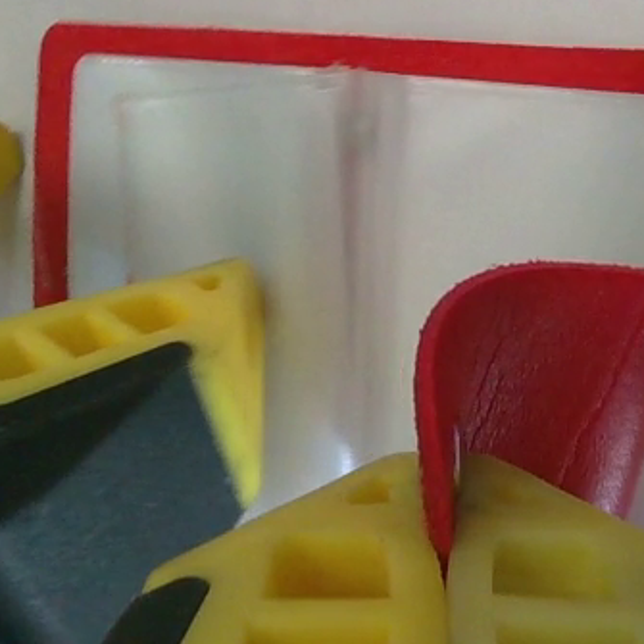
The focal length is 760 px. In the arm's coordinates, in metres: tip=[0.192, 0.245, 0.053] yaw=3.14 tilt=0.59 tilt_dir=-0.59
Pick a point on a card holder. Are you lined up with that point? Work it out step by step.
Card holder: pixel (396, 177)
Spot straight below the gripper: (502, 440)
Error right in the image ≈ -0.033 m
Error up in the image ≈ 0.035 m
Image right, in the arm's axes = (cos(yaw), sin(yaw)) = (cos(3.14), sin(3.14)) = (-1.000, 0.002)
Image up, in the arm's axes = (-sin(yaw), cos(yaw)) = (-0.002, -1.000)
Move = error right × image right + error up × image up = -0.033 × (-1.000, 0.002) + 0.035 × (-0.002, -1.000) = (0.033, -0.035) m
Target = tip + move = (0.192, 0.245) + (0.033, -0.035) = (0.225, 0.210) m
Length of the move = √(0.033² + (-0.035)²) = 0.048 m
Lined up (within 0.02 m)? 0.048 ≥ 0.02, so no
